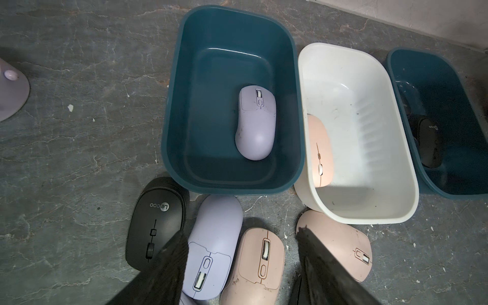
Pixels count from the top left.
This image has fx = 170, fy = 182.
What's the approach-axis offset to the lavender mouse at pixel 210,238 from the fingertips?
0.065 meters

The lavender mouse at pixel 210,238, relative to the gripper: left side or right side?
left

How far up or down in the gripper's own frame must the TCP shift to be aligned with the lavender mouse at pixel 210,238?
0.086 meters down

